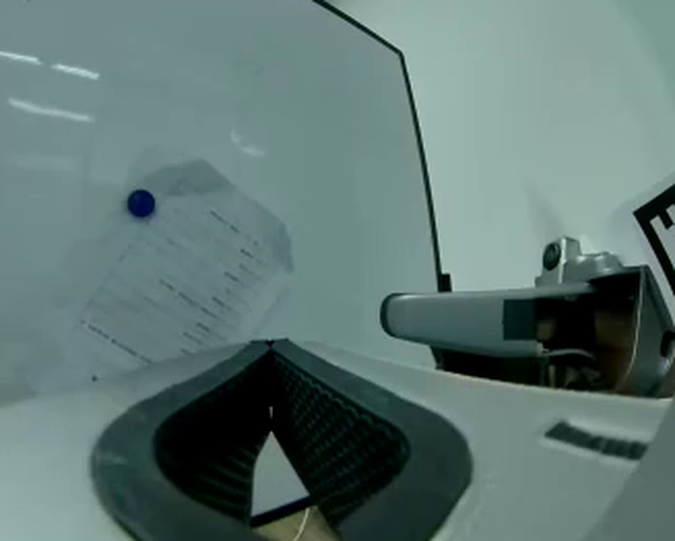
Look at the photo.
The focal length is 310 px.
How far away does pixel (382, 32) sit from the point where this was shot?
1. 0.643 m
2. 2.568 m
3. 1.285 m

3. 1.285 m

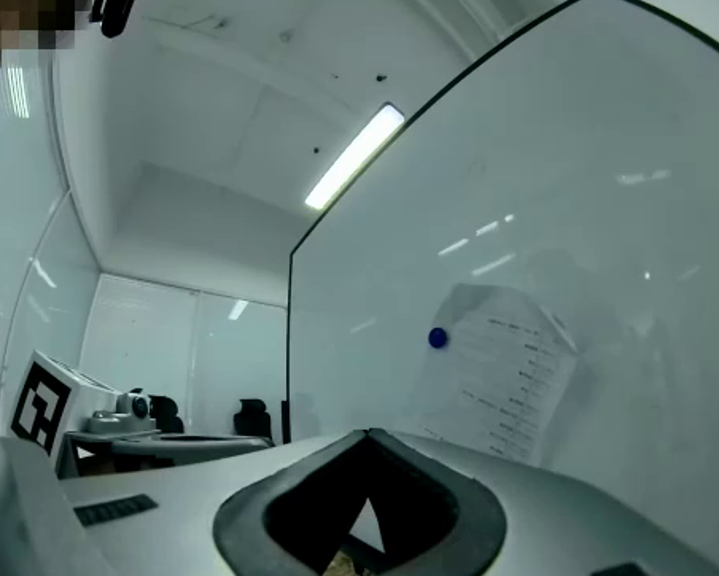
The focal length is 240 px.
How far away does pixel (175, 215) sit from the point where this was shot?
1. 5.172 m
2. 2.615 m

2. 2.615 m

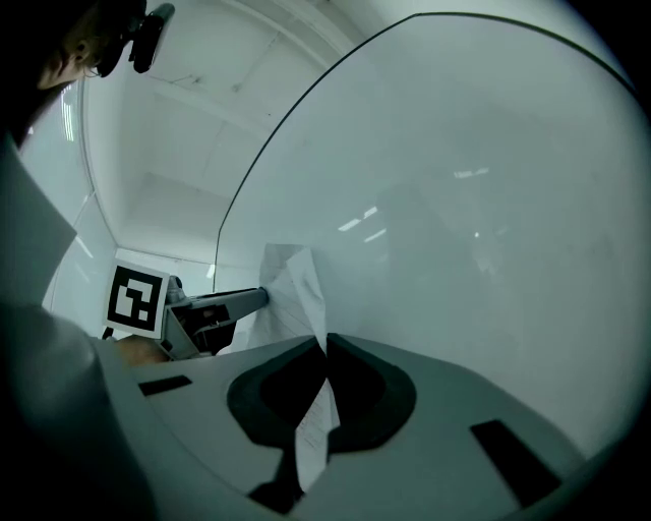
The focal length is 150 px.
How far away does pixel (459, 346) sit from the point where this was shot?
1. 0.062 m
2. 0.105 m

1. 0.062 m

